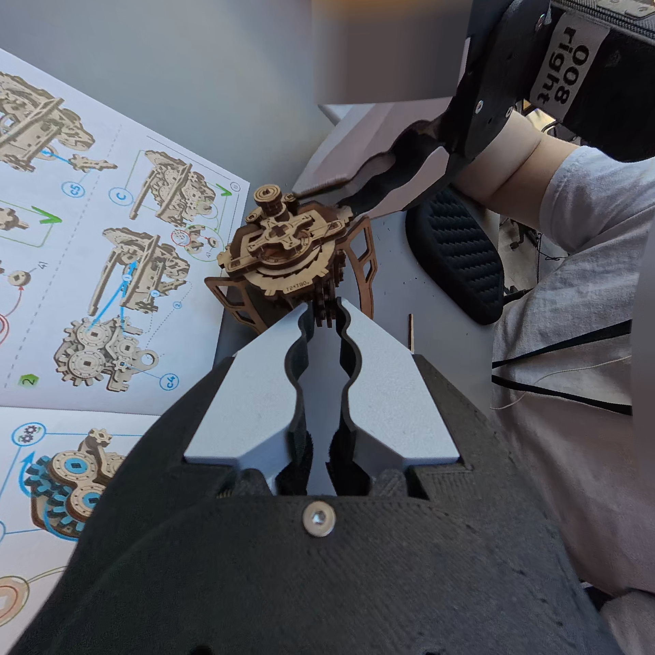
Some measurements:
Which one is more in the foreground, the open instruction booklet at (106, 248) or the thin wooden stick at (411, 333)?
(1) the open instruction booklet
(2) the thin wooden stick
1
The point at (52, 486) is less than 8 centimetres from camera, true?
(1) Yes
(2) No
2
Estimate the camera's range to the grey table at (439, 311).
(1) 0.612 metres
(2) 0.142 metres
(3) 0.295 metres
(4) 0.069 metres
3
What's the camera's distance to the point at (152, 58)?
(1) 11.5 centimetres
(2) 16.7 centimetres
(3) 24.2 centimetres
2
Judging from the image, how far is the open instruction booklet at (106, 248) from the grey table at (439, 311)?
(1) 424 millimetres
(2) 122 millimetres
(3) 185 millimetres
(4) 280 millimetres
4
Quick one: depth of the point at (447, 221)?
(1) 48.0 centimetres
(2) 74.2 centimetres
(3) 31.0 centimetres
3
